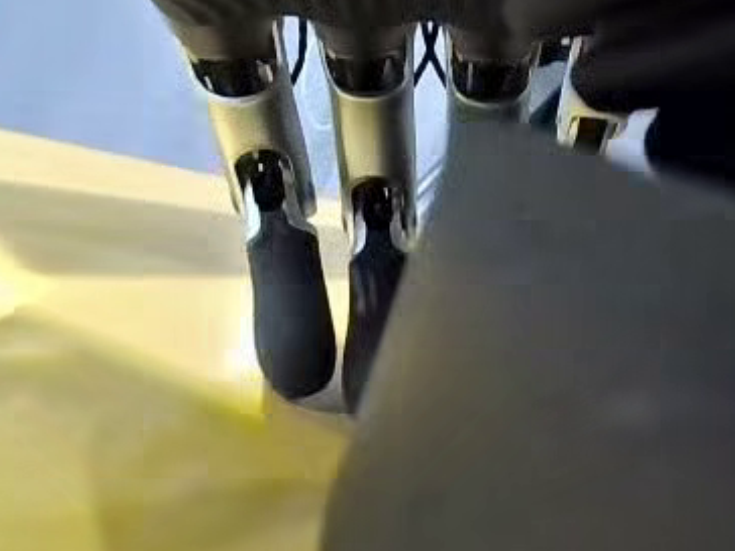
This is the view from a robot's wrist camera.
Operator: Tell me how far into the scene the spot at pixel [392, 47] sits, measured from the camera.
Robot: 0.106 metres
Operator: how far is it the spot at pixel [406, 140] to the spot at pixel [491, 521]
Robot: 0.083 metres
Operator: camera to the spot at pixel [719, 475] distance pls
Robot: 0.050 metres
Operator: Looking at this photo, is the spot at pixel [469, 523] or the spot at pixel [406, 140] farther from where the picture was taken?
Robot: The spot at pixel [406, 140]
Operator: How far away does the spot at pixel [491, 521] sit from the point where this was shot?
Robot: 0.063 metres
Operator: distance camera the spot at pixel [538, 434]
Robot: 0.062 metres
